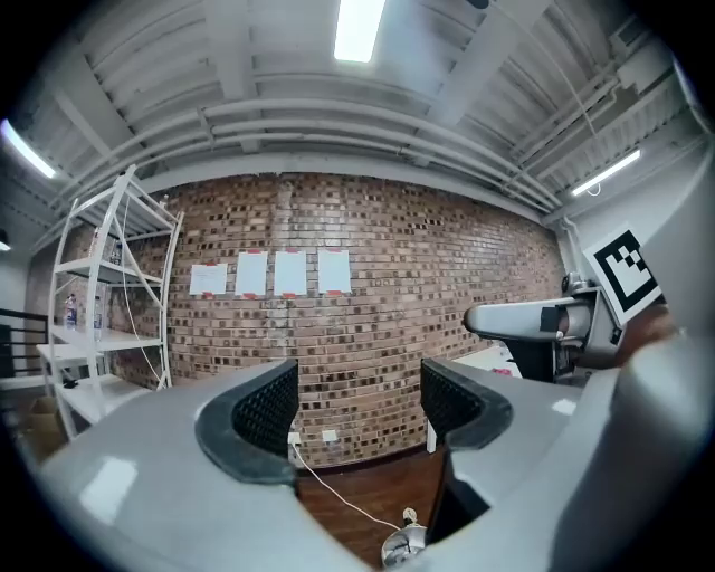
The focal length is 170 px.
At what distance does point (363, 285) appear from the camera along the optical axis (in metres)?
1.164

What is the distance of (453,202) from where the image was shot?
1572 mm

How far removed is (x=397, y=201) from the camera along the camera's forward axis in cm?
139.3

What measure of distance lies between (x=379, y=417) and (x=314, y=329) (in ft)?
2.537

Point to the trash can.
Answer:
[401,546]

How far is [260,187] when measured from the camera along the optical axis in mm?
1150

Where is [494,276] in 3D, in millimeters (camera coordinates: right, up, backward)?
(1386, 35, -1493)

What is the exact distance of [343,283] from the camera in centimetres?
113.6

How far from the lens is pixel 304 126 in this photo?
97.8cm

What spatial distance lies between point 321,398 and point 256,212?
1.380 meters

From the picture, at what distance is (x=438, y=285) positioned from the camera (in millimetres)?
1301

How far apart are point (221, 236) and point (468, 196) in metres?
2.457

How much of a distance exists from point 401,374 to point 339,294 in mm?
720

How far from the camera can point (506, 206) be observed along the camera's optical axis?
6.135 ft

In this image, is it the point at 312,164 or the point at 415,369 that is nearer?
the point at 415,369

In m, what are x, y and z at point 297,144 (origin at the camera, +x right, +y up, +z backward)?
(-0.605, 1.299, -1.310)

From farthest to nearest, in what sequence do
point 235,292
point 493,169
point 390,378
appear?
1. point 493,169
2. point 390,378
3. point 235,292

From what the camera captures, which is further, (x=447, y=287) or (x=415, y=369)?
(x=447, y=287)
